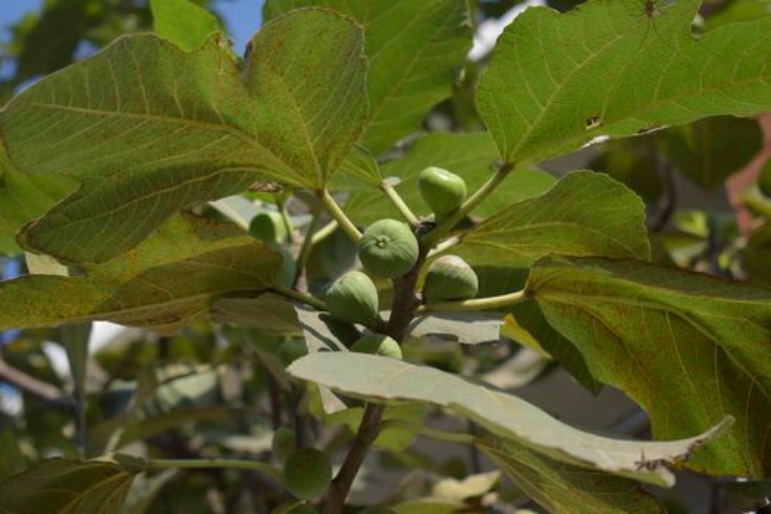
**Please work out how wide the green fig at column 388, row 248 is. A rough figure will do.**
3 centimetres

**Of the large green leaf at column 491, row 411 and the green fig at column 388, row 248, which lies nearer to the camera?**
the large green leaf

